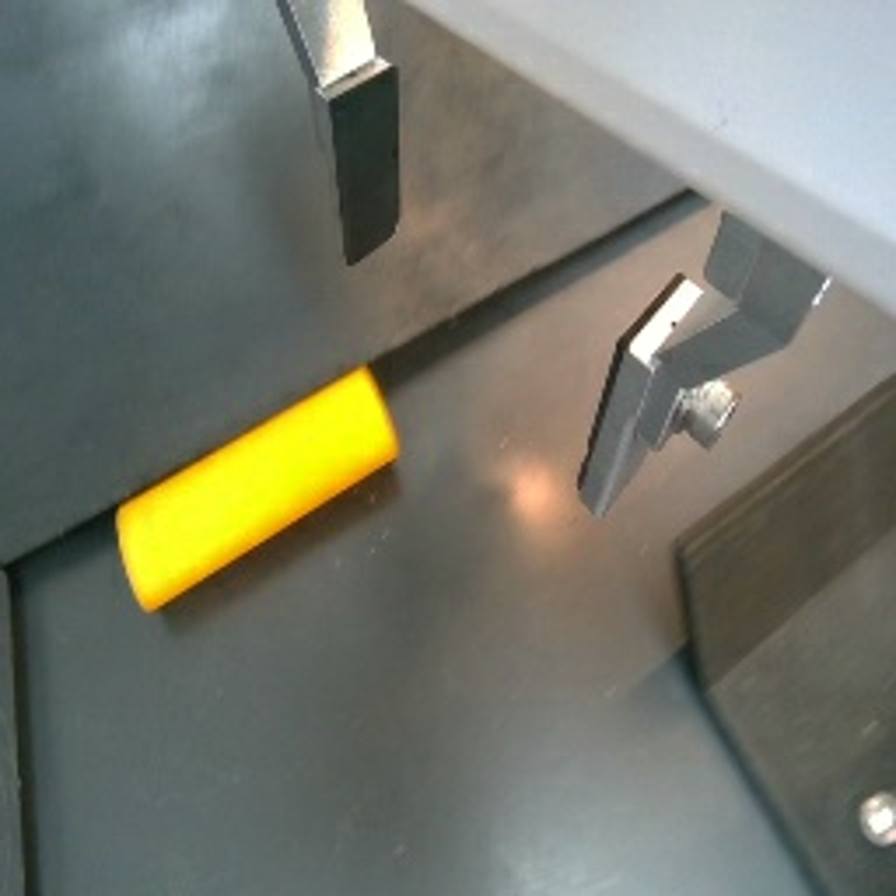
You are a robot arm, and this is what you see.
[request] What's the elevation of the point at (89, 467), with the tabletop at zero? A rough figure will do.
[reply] 2cm
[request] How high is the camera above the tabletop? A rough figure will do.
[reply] 19cm
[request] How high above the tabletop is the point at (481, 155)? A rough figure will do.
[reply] 4cm
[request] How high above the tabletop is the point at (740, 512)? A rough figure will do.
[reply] 4cm
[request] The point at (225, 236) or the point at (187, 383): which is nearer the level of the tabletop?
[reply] the point at (187, 383)
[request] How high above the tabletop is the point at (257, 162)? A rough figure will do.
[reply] 6cm
